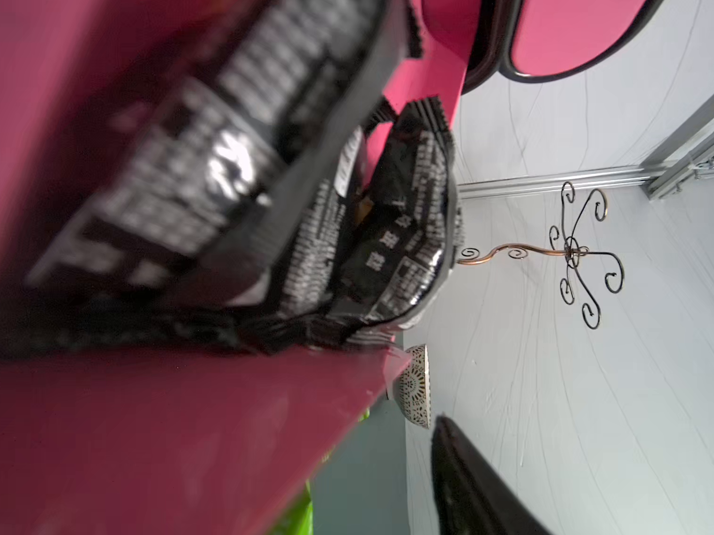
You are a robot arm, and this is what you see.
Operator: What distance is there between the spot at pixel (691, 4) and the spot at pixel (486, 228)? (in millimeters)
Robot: I'd say 457 millimeters.
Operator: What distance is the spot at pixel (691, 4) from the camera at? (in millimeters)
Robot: Roughly 403 millimeters from the viewpoint.
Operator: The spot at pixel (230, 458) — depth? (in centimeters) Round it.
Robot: Estimated at 6 centimeters.
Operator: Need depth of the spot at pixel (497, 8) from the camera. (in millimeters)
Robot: Around 142 millimeters.
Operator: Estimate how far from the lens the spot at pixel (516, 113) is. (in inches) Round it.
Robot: It's roughly 23 inches from the lens.
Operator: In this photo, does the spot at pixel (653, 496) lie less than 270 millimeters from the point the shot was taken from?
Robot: Nope.
